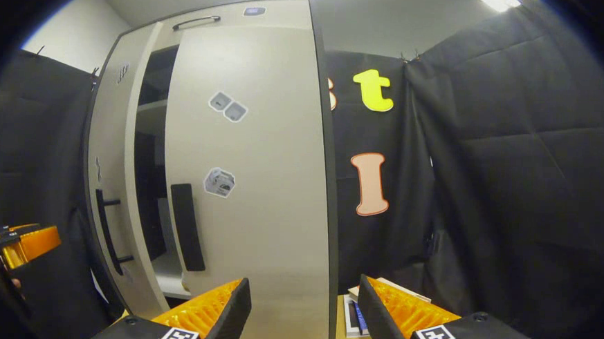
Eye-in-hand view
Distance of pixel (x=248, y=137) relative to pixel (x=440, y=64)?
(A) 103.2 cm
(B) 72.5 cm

(A) 103.2 cm

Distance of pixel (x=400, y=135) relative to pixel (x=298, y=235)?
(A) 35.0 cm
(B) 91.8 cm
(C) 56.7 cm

(B) 91.8 cm

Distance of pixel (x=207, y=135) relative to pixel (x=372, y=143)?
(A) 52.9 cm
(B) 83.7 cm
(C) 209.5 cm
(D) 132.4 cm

(B) 83.7 cm

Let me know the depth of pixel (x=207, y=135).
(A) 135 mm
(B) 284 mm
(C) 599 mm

(B) 284 mm

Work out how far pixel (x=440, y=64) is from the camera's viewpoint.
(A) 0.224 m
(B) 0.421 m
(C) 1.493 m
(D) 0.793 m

(D) 0.793 m

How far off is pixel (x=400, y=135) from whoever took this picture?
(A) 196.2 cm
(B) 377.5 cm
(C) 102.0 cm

(C) 102.0 cm

